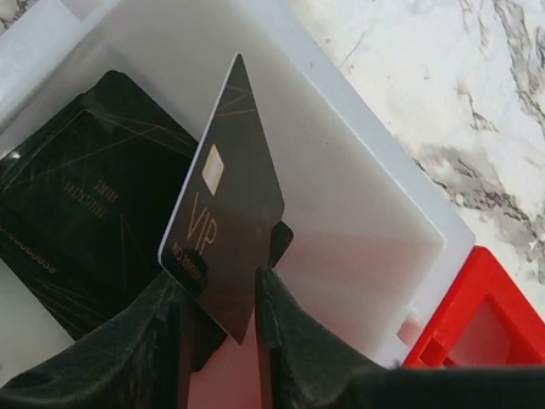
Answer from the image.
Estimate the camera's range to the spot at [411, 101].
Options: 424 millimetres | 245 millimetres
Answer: 245 millimetres
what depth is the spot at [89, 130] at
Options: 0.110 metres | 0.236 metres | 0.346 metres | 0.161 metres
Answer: 0.161 metres
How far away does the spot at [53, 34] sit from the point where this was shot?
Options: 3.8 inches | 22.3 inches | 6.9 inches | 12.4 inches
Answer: 3.8 inches
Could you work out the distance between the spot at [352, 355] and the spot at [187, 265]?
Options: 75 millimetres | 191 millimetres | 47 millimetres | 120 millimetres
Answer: 47 millimetres
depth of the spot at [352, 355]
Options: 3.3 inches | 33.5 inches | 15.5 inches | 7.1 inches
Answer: 3.3 inches
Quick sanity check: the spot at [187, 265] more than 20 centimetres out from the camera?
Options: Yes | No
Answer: No
